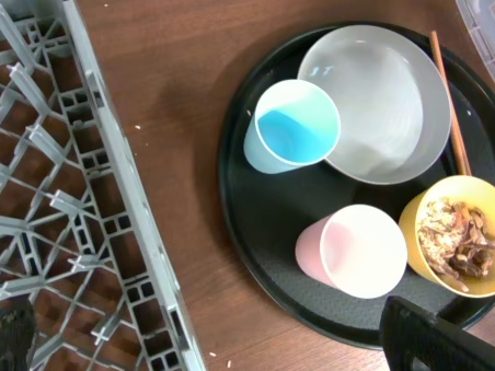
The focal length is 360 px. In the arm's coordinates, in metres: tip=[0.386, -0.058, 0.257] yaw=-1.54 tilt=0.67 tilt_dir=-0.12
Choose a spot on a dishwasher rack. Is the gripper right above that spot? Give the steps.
Dishwasher rack: pixel (19, 143)
Where the gripper would land: (177, 280)
Error right in the picture ≈ -0.156 m
Error up in the picture ≈ 0.126 m
Picture right, in the arm's axes = (cos(yaw), sin(yaw)) = (cos(-1.54), sin(-1.54)) = (0.031, -1.000)
Picture up, in the arm's axes = (-sin(yaw), cos(yaw)) = (1.000, 0.031)
Move = error right * picture right + error up * picture up = -0.156 * (0.031, -1.000) + 0.126 * (1.000, 0.031) = (0.121, 0.160) m
New position = tip + move = (0.386, -0.058) + (0.121, 0.160) = (0.507, 0.102) m
Length of the move = sqrt(0.121^2 + 0.160^2) = 0.201 m
Lined up (within 0.02 m)? 0.201 >= 0.02, so no
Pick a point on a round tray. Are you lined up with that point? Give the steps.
Round tray: pixel (274, 204)
Where the gripper would land: (177, 280)
Error right in the picture ≈ 0.099 m
Error up in the picture ≈ 0.079 m
Picture right, in the arm's axes = (cos(yaw), sin(yaw)) = (cos(-1.54), sin(-1.54)) = (0.031, -1.000)
Picture up, in the arm's axes = (-sin(yaw), cos(yaw)) = (1.000, 0.031)
Move = error right * picture right + error up * picture up = 0.099 * (0.031, -1.000) + 0.079 * (1.000, 0.031) = (0.082, -0.097) m
New position = tip + move = (0.386, -0.058) + (0.082, -0.097) = (0.468, -0.155) m
Length of the move = sqrt(0.082^2 + (-0.097)^2) = 0.127 m
Lined up (within 0.02 m)? 0.127 >= 0.02, so no
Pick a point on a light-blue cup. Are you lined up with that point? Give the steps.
Light-blue cup: pixel (291, 137)
Where the gripper would land: (177, 280)
Error right in the picture ≈ 0.110 m
Error up in the picture ≈ 0.143 m
Picture right, in the arm's axes = (cos(yaw), sin(yaw)) = (cos(-1.54), sin(-1.54)) = (0.031, -1.000)
Picture up, in the arm's axes = (-sin(yaw), cos(yaw)) = (1.000, 0.031)
Move = error right * picture right + error up * picture up = 0.110 * (0.031, -1.000) + 0.143 * (1.000, 0.031) = (0.146, -0.106) m
New position = tip + move = (0.386, -0.058) + (0.146, -0.106) = (0.532, -0.164) m
Length of the move = sqrt(0.146^2 + (-0.106)^2) = 0.180 m
Lined up (within 0.02 m)? 0.180 >= 0.02, so no
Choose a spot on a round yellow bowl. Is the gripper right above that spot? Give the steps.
Round yellow bowl: pixel (467, 189)
Where the gripper would land: (177, 280)
Error right in the picture ≈ 0.302 m
Error up in the picture ≈ 0.095 m
Picture right, in the arm's axes = (cos(yaw), sin(yaw)) = (cos(-1.54), sin(-1.54)) = (0.031, -1.000)
Picture up, in the arm's axes = (-sin(yaw), cos(yaw)) = (1.000, 0.031)
Move = error right * picture right + error up * picture up = 0.302 * (0.031, -1.000) + 0.095 * (1.000, 0.031) = (0.104, -0.299) m
New position = tip + move = (0.386, -0.058) + (0.104, -0.299) = (0.490, -0.357) m
Length of the move = sqrt(0.104^2 + (-0.299)^2) = 0.317 m
Lined up (within 0.02 m)? 0.317 >= 0.02, so no
